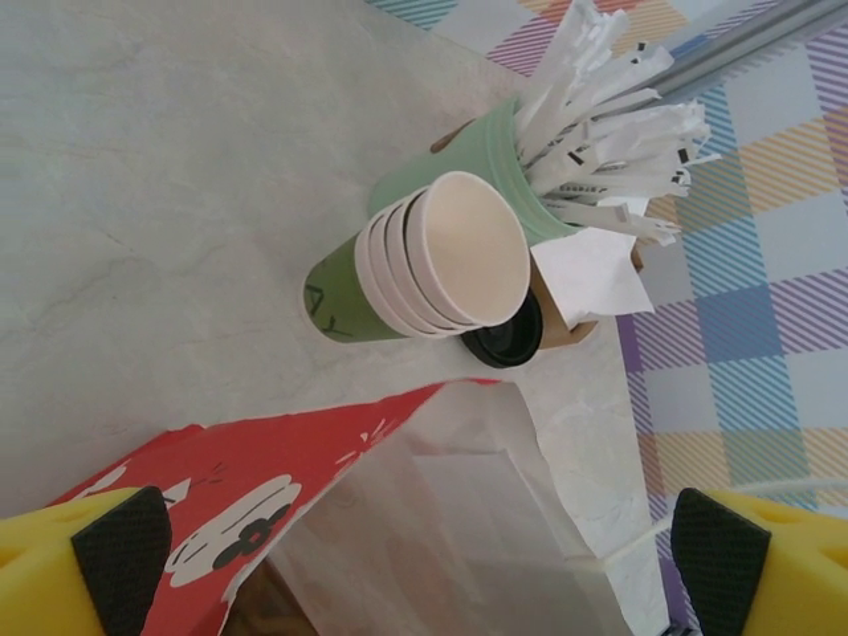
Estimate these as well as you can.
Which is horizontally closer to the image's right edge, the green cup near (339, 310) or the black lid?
The black lid
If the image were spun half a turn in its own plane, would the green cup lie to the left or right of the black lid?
Right
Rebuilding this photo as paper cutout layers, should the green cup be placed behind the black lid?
No
